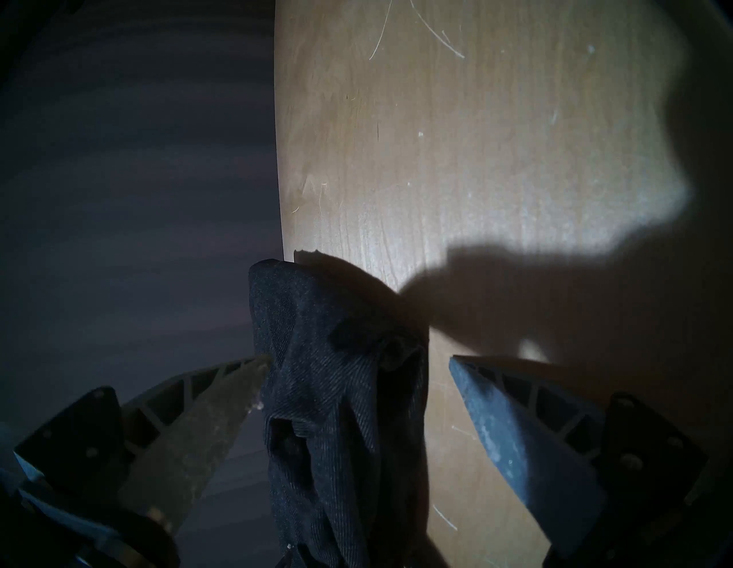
- proximity winner pixel (x=171, y=363) vs pixel (x=219, y=415): Pixel (x=219, y=415).
- pixel (x=276, y=187) depth: 33.3 inches.
- pixel (x=443, y=502) to pixel (x=565, y=126) straight line: 6.9 inches.
- sensor-to-pixel (x=193, y=67) distance: 26.6 inches.
- camera depth of pixel (x=443, y=502): 5.2 inches.
- distance camera to pixel (x=539, y=339): 3.3 inches.
